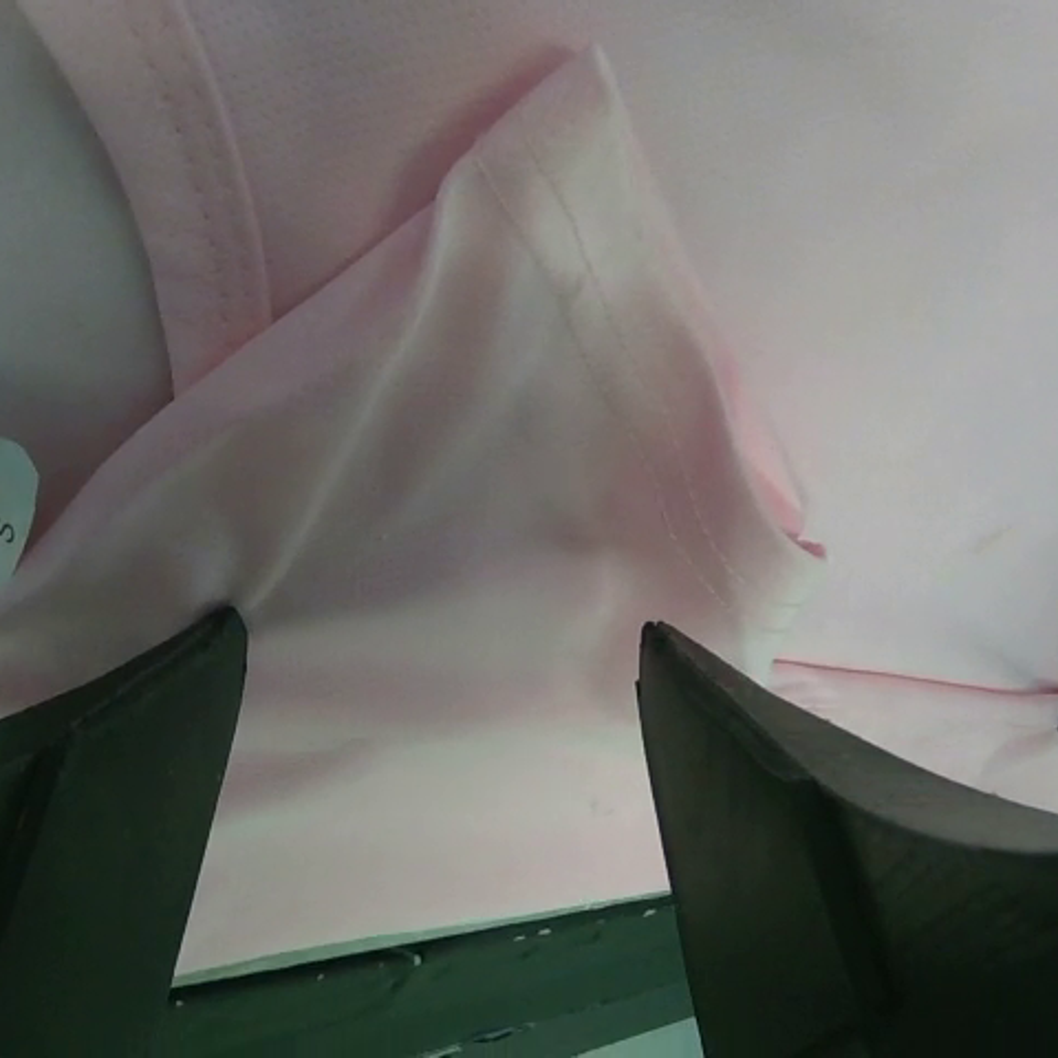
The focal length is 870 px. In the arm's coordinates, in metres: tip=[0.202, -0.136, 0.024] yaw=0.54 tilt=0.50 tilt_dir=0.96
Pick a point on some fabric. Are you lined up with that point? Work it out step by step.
Fabric: pixel (554, 331)
Where the gripper would land: (410, 595)
Gap right in the image ≈ 0.029 m
Gap up in the image ≈ 0.044 m
Image right, in the arm's axes = (cos(yaw), sin(yaw)) = (cos(0.54), sin(0.54)) = (0.858, 0.514)
Image up, in the arm's axes = (-sin(yaw), cos(yaw)) = (-0.514, 0.858)
Move = gap right × image right + gap up × image up = 0.029 × (0.858, 0.514) + 0.044 × (-0.514, 0.858) = (0.002, 0.053) m
Goal = tip + move = (0.202, -0.136) + (0.002, 0.053) = (0.204, -0.083) m
Distance to move = √(0.002² + 0.053²) = 0.053 m
Lined up (within 0.02 m)? 0.053 ≥ 0.02, so no
